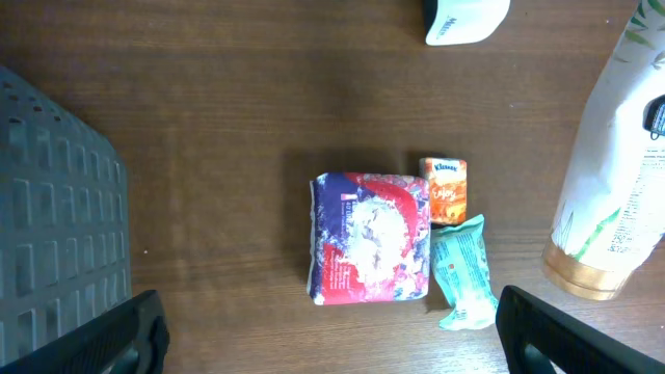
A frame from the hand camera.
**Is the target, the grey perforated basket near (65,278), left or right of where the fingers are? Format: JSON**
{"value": "left"}

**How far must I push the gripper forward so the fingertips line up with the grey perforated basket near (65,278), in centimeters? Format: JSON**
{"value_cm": 11.0}

